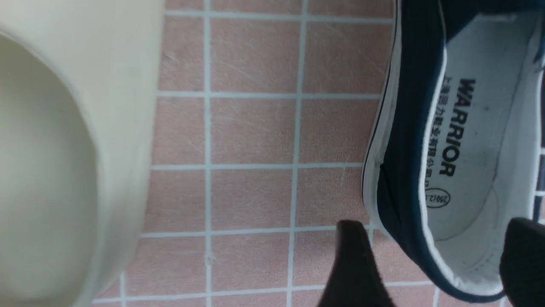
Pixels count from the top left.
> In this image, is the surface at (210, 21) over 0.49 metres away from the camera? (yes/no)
No
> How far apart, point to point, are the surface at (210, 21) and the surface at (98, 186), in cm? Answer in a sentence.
The real-world distance between the surface at (210, 21) and the surface at (98, 186) is approximately 10.6 centimetres.
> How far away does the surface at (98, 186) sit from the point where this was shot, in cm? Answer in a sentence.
Looking through the camera, the surface at (98, 186) is about 20.3 centimetres away.
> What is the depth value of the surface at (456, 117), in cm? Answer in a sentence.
The camera is separated from the surface at (456, 117) by 21.2 centimetres.
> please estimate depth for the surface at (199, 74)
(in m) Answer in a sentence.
The depth of the surface at (199, 74) is 0.213 metres.
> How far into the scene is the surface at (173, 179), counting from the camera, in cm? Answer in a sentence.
From where the picture was taken, the surface at (173, 179) is about 22.6 centimetres away.
